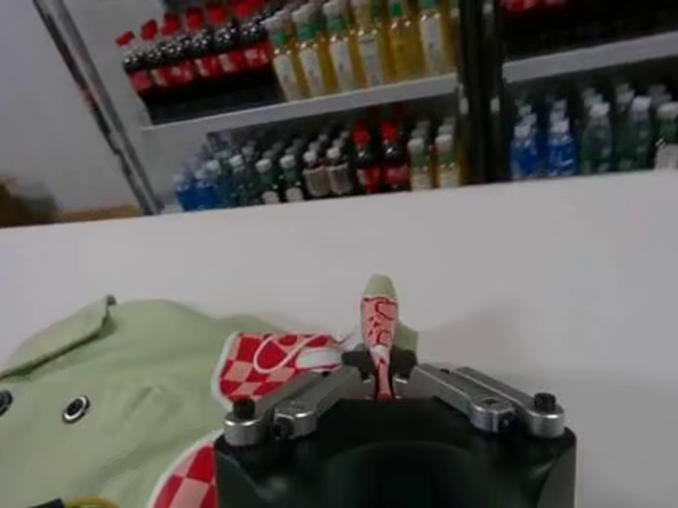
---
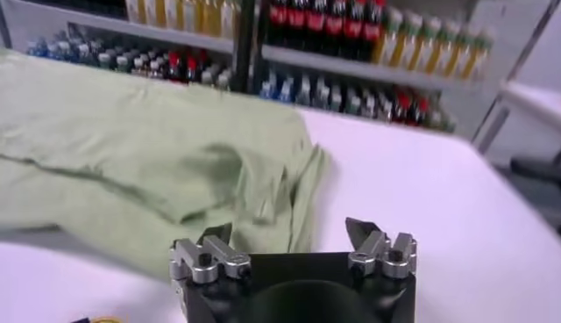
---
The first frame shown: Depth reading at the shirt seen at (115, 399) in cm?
28.0
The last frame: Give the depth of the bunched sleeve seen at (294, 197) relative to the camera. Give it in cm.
29.7
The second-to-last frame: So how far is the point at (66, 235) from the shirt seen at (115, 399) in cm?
31.9
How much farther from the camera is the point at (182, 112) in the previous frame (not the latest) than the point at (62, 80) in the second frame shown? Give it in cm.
85.8
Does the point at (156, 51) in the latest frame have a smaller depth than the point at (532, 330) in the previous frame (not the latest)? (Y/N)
N
